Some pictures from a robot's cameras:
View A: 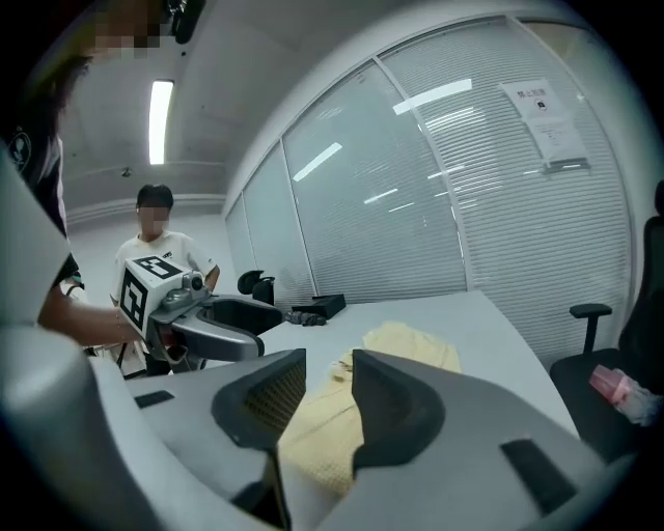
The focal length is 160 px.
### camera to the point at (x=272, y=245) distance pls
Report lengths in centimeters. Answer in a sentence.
The distance between the lens and the point at (x=272, y=245) is 155.9 cm.

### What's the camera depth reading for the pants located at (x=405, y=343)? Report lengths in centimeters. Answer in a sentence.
As far as I can tell, the pants located at (x=405, y=343) are 36.4 cm from the camera.

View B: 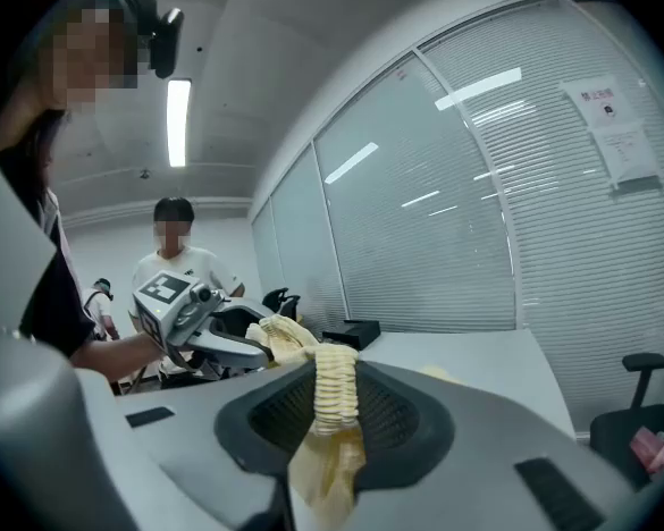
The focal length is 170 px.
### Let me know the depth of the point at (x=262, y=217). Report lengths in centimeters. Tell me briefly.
The point at (x=262, y=217) is at a depth of 237.4 cm.

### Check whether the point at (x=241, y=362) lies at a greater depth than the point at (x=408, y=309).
no

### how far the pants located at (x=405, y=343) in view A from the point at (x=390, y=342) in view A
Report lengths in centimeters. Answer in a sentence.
The actual distance between the pants located at (x=405, y=343) in view A and the point at (x=390, y=342) in view A is close to 4.1 cm.

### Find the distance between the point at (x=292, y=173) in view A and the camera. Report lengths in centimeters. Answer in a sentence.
The point at (x=292, y=173) in view A has a depth from the camera of 119.5 cm.

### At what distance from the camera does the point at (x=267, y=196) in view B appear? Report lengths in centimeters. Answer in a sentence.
The distance between the lens and the point at (x=267, y=196) in view B is 210.7 cm.

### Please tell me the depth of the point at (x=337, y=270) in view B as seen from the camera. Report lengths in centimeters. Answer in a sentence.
From the lens, the point at (x=337, y=270) in view B is about 128.8 cm away.

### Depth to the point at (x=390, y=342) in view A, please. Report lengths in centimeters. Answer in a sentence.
The depth at the point at (x=390, y=342) in view A is 39.0 cm.

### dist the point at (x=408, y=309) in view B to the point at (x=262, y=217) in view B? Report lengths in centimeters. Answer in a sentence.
Measured point to point, the point at (x=408, y=309) in view B and the point at (x=262, y=217) in view B are 227.8 cm apart.

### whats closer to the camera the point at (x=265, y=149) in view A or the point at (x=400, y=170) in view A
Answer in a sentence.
The nearer to the camera, of the point at (x=265, y=149) in view A and the point at (x=400, y=170) in view A, is the point at (x=400, y=170) in view A.

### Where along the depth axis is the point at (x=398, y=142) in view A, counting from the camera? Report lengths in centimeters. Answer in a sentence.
From the lens, the point at (x=398, y=142) in view A is about 67.5 cm away.

